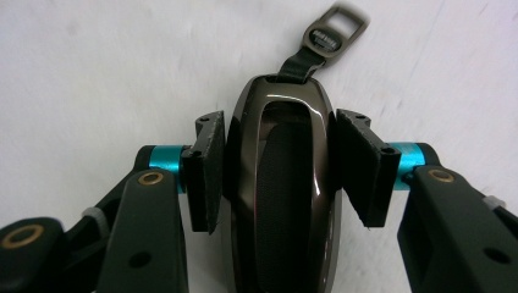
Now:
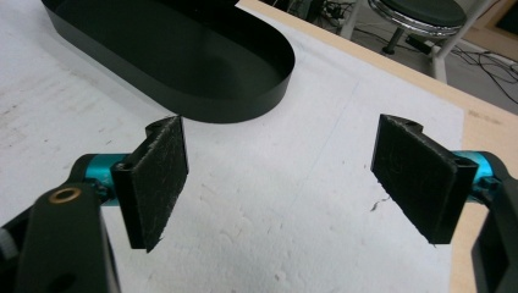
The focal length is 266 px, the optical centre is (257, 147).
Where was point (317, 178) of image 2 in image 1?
[437, 46]
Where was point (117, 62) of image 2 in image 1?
out of view
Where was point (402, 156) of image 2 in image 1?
on the gripper
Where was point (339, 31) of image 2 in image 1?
out of view
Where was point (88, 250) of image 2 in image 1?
on the gripper
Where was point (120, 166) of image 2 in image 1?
on the gripper
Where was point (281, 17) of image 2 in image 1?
out of view
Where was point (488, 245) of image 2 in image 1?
on the gripper
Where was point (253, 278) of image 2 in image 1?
hidden
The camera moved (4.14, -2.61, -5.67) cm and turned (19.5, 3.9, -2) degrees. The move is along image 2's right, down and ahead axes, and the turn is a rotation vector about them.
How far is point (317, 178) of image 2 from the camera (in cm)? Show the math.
In image 1: (437, 46)
Lens distortion: small
With the camera's turn undone = (437, 46) rotated by (-19.5, -3.9, 2) degrees = (404, 148)
Parallax in x = 404 - 317 = 87 px
Pixels from centre = 404 - 257 = 147 px
Depth = (focal length * move right - pixels from centre * move ahead) / parallax = (266 * 4.14 - 147 * (-5.67)) / 87 = (1101.24 - (-833.49)) / 87 = 1934.73 / 87 = 22.2 cm
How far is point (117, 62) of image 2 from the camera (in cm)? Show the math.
In image 1: out of view, so can't triangulate
Depth: about 24.0 cm
